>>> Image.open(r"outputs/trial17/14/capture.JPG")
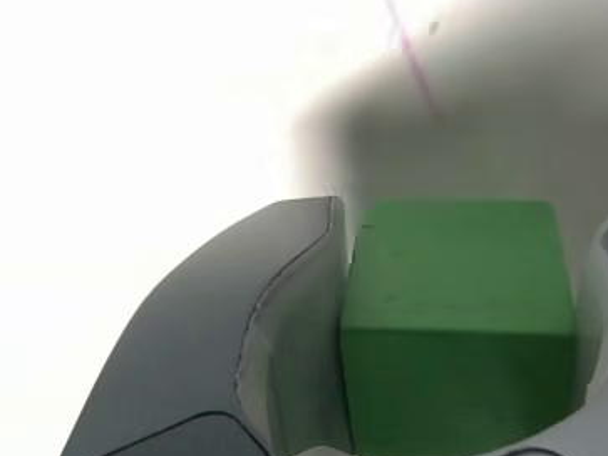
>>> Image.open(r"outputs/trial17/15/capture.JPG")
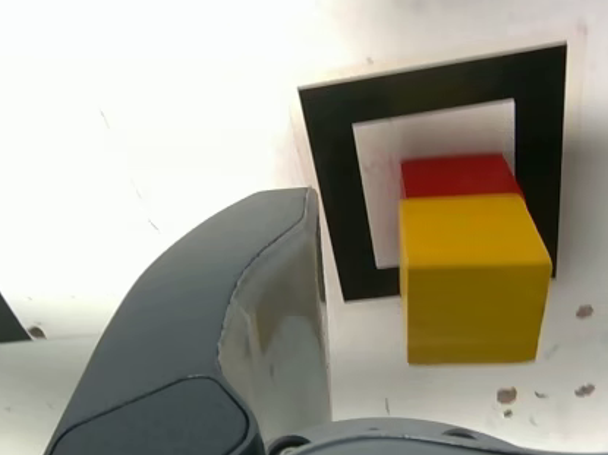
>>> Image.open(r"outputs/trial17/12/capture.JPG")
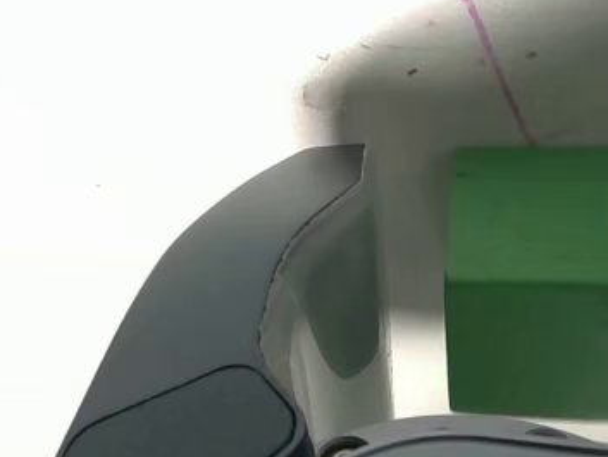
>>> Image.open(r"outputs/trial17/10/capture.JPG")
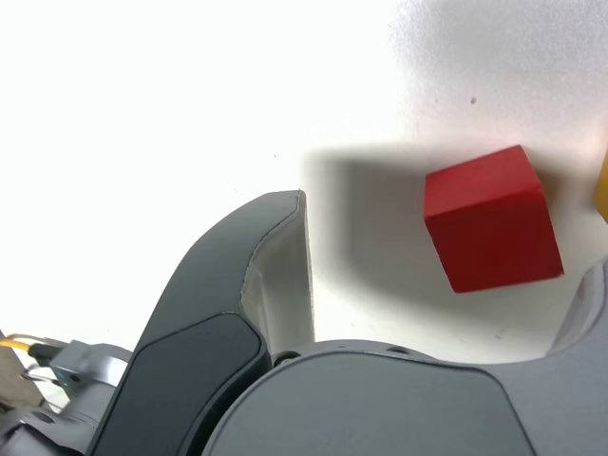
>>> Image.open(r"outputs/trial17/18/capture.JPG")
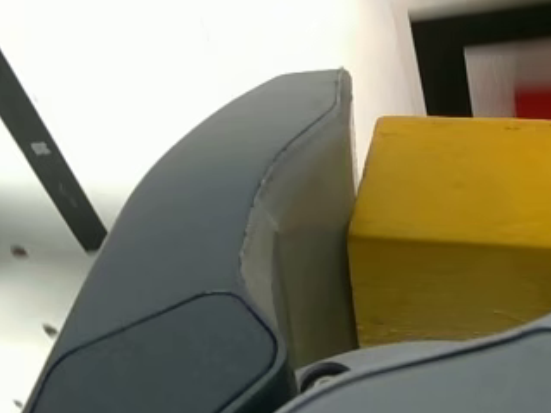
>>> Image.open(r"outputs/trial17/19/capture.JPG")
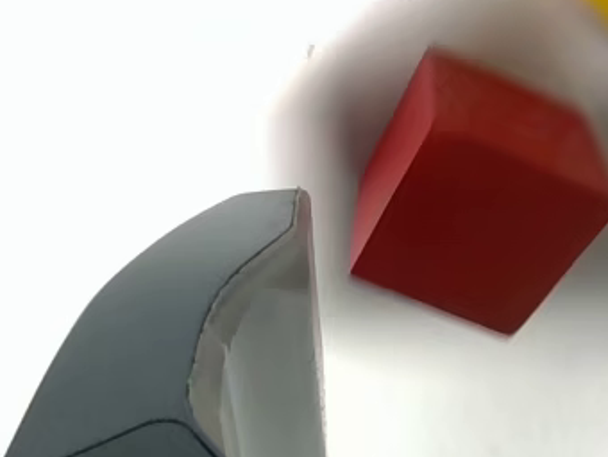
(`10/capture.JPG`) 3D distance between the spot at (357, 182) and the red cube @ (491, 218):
0.068 m
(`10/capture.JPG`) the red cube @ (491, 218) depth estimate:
0.132 m
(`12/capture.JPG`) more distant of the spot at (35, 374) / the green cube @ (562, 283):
the spot at (35, 374)
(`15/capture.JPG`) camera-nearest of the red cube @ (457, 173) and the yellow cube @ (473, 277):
the yellow cube
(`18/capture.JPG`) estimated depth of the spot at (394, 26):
0.241 m
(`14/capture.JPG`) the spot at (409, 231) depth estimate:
0.126 m
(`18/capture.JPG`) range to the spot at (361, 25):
0.244 m
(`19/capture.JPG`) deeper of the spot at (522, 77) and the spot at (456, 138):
the spot at (522, 77)
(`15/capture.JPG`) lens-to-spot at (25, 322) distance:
0.296 m
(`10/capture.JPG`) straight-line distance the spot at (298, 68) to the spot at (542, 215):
0.113 m
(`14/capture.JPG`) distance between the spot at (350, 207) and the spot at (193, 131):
0.043 m
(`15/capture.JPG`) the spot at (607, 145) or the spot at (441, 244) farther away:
the spot at (607, 145)
